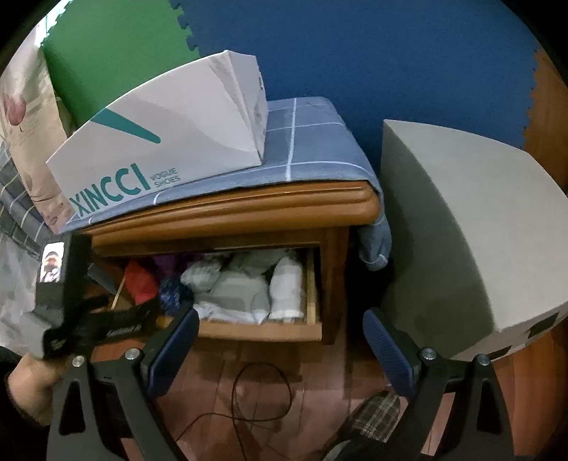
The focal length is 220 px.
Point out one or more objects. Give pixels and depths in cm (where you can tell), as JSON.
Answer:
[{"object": "blue cloth", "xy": [309, 141], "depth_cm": 21.4}, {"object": "drawer", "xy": [262, 331]}, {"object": "shoe box", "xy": [159, 149], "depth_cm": 16.6}, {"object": "red garment", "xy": [141, 279], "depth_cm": 31.7}, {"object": "cable", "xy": [258, 396]}]

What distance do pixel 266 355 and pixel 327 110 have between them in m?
0.571

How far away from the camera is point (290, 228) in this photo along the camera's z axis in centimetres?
16.8

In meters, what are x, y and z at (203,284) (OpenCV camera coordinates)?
(-0.121, 0.061, 0.323)

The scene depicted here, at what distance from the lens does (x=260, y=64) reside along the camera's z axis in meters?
0.378

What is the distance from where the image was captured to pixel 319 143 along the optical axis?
0.678 feet

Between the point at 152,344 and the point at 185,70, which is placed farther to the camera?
the point at 185,70

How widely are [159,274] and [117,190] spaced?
0.174 meters

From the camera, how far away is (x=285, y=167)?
0.554 ft

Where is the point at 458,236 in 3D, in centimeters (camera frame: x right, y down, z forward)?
(16.1, -0.8, 15.0)

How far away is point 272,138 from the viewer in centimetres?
23.7

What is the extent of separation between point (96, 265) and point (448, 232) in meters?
0.553

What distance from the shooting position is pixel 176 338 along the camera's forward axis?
80 millimetres

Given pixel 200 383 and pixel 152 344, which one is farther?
pixel 200 383

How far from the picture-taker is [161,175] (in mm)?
189

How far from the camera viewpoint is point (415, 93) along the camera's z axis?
352 millimetres

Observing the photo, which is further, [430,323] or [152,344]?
[430,323]

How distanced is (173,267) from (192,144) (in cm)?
23.7
